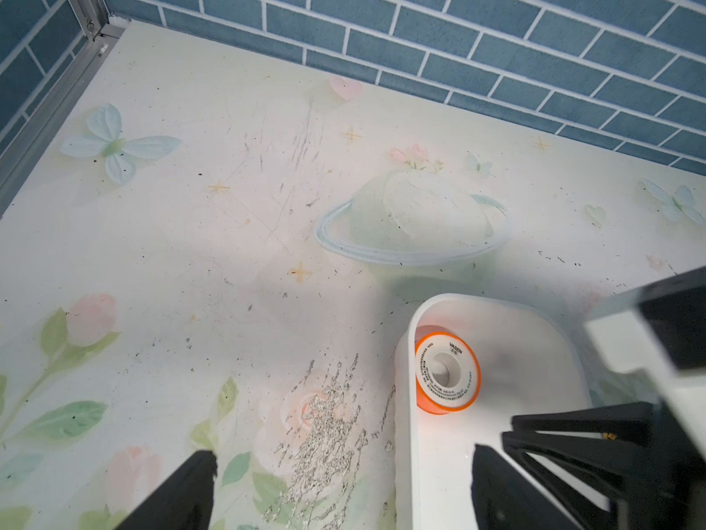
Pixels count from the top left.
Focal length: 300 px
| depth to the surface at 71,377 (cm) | 24 |
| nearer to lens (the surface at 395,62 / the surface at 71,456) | surface at 71,456 |
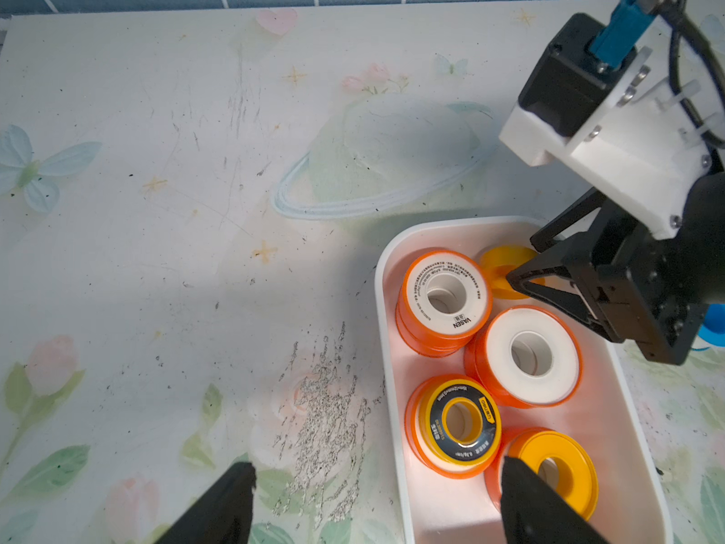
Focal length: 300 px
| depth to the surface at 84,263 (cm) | 30 |
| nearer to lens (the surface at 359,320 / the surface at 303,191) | surface at 359,320 |
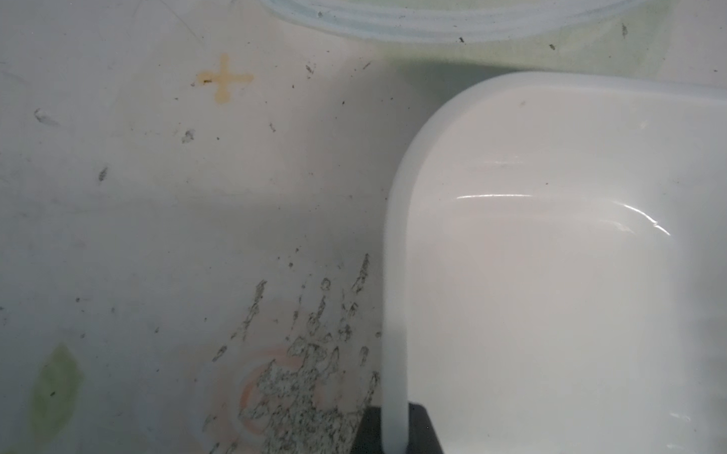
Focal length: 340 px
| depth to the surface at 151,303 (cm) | 15 |
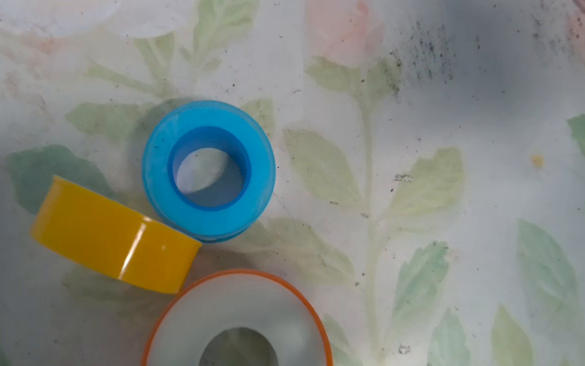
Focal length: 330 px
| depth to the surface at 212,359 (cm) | 14 |
